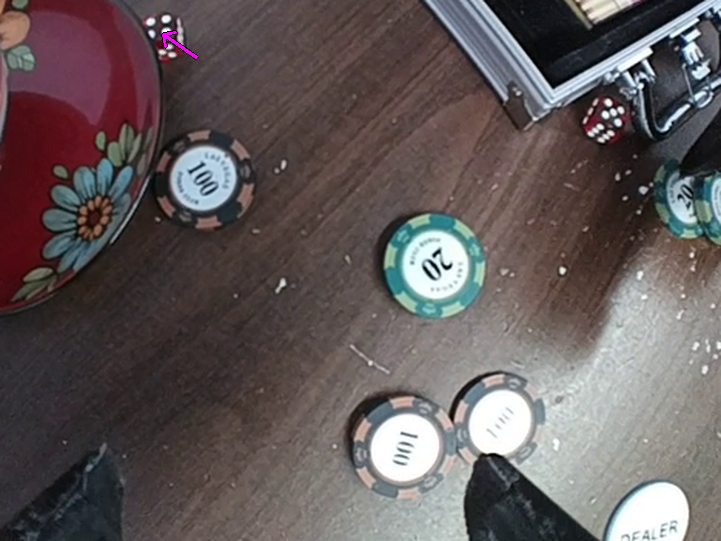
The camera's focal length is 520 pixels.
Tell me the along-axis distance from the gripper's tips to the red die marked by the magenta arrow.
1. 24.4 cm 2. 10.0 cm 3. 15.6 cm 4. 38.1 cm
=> 3
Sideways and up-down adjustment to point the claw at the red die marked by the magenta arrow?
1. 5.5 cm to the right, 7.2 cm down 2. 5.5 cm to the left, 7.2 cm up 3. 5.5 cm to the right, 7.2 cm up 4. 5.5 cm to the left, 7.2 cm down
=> 2
